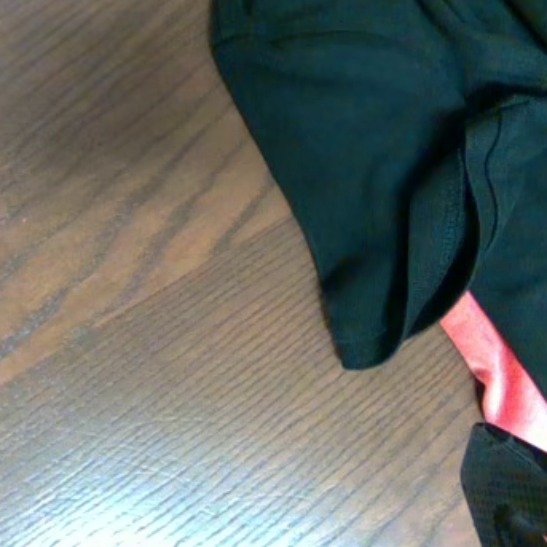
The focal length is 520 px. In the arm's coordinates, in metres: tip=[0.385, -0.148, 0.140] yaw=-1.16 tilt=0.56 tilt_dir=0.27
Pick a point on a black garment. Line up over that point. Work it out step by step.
Black garment: pixel (484, 128)
Where the gripper would land: (177, 393)
Error right in the image ≈ 0.137 m
Error up in the image ≈ 0.121 m
Image right, in the arm's axes = (cos(yaw), sin(yaw)) = (cos(-1.16), sin(-1.16)) = (0.399, -0.917)
Image up, in the arm's axes = (-sin(yaw), cos(yaw)) = (0.917, 0.399)
Move = error right * image right + error up * image up = 0.137 * (0.399, -0.917) + 0.121 * (0.917, 0.399) = (0.166, -0.077) m
Target = tip + move = (0.385, -0.148) + (0.166, -0.077) = (0.551, -0.225) m
Distance to move = sqrt(0.166^2 + (-0.077)^2) = 0.183 m
Lined up before the move (within 0.02 m)? 0.183 >= 0.02, so no
